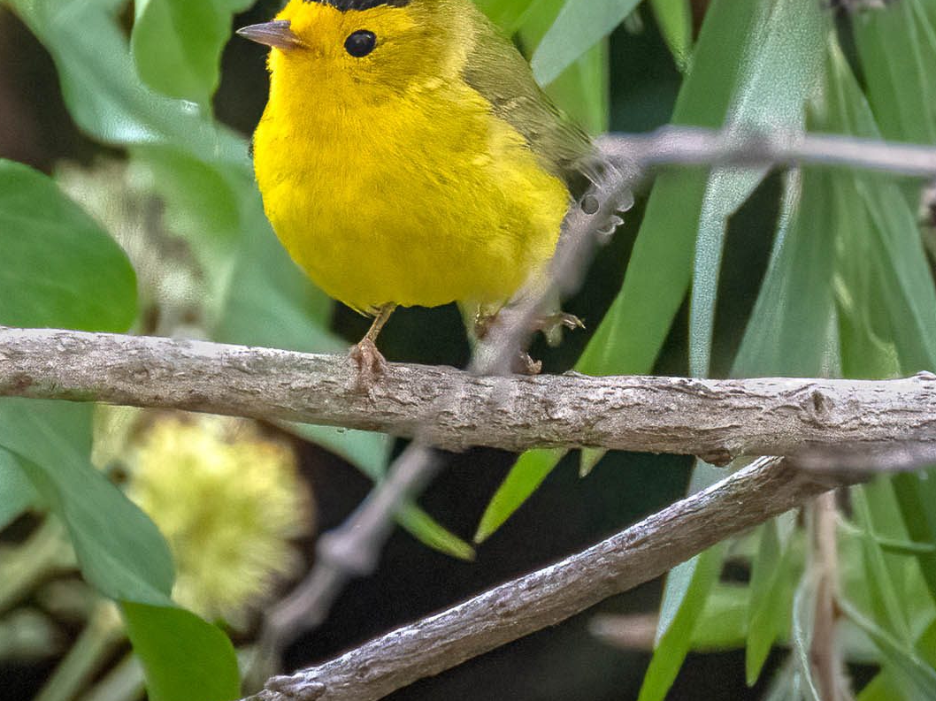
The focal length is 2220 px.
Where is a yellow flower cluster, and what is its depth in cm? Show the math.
Position in the image: (220, 507)
Endpoints: (171, 415), (266, 598)
Size in the image = √((266 − 171)² + (598 − 415)²) = 206 px
Real size ≈ 4.5 cm
Distance from the camera = focal length × real size ÷ size in the image = 2220 × 4.5 ÷ 206 = 48.5 cm
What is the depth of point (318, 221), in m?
0.393
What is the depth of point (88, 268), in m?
0.398
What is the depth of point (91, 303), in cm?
39.8
